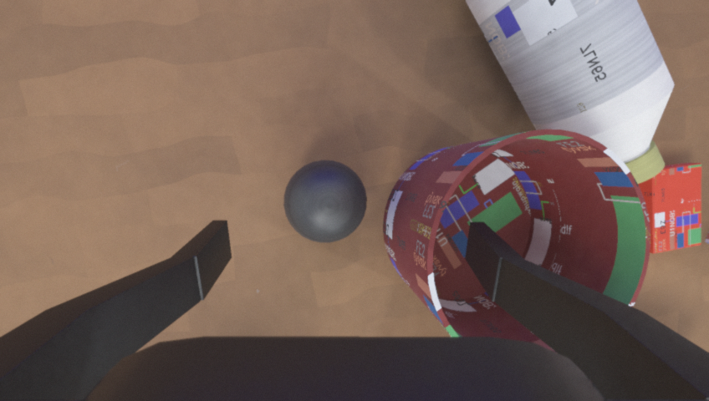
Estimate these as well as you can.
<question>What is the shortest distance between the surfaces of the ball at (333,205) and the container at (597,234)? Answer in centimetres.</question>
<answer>1.6 cm.</answer>
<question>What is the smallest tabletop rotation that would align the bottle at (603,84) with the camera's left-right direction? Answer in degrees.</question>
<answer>56 deg.</answer>
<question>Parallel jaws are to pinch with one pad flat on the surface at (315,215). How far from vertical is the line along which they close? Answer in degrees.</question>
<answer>22 deg.</answer>
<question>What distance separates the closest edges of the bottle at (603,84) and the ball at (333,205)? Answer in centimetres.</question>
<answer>9.9 cm.</answer>
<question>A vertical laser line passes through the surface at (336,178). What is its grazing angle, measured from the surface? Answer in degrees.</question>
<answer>52 deg.</answer>
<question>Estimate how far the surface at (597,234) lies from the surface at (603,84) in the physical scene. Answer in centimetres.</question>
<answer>7.2 cm.</answer>
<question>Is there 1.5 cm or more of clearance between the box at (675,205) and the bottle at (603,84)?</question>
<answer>Yes.</answer>
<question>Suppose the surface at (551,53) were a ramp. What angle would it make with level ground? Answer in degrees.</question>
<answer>54 deg.</answer>
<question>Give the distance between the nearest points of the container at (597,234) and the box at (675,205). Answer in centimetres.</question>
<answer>8.1 cm.</answer>
